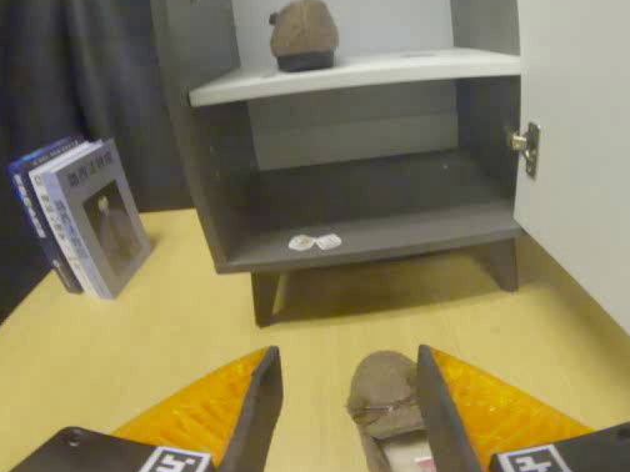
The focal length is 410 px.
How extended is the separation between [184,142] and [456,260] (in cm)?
43.8

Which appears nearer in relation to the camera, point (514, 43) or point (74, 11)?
point (514, 43)

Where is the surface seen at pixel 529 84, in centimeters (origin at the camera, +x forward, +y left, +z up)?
(33.5, -20.9, 16.8)

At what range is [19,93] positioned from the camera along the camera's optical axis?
0.661 metres

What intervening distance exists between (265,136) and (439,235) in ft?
1.240

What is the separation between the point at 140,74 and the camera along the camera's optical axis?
70.6 cm

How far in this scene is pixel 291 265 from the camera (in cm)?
44.6

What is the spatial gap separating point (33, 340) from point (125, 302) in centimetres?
18.8

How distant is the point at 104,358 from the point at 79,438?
0.515 m

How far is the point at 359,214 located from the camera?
1.688 feet

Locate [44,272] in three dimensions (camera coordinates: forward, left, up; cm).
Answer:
(72.3, 56.9, -10.5)

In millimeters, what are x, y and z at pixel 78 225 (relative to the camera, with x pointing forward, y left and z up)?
(550, 361, 8)

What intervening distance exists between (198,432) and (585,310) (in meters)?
0.520

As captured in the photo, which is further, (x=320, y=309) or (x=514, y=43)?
(x=320, y=309)

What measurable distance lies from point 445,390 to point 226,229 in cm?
38.6

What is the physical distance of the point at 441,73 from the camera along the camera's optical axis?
1.128 ft

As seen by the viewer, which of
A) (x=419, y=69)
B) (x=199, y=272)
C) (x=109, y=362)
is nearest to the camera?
(x=419, y=69)

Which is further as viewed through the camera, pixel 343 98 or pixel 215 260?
pixel 343 98

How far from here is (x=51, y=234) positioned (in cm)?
56.9

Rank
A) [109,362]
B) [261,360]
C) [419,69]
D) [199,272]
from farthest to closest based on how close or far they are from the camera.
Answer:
[199,272] > [109,362] > [419,69] > [261,360]

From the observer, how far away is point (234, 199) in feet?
1.672

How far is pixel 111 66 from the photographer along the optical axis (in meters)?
0.698

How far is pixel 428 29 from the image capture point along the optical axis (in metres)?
0.550
